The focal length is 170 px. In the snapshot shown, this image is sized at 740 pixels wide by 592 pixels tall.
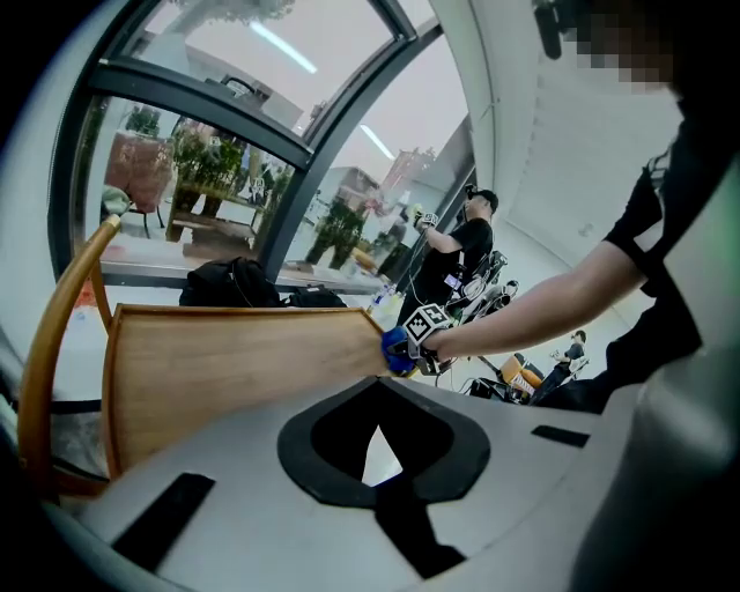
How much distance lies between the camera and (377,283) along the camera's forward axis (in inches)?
72.84

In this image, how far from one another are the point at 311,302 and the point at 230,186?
2.209ft

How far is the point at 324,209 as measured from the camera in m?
0.892

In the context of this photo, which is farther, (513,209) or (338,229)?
(513,209)

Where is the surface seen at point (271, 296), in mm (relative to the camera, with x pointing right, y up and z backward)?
(-474, -11, -744)

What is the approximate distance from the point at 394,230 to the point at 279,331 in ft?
4.612

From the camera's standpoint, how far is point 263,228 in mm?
708

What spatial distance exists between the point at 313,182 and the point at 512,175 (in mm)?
2734

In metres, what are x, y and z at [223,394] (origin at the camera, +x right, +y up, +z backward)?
(-0.216, -0.146, -0.186)

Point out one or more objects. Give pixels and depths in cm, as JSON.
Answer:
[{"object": "cloth", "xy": [390, 339], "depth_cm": 50.5}]

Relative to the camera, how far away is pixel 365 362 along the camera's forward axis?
1.424 feet

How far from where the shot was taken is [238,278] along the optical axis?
0.590 metres

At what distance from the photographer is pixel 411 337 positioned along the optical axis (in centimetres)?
40.2

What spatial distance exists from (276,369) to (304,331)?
0.420 feet

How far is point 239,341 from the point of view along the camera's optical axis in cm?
27.0

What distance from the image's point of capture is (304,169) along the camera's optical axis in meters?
0.591

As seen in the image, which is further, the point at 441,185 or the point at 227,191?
the point at 441,185
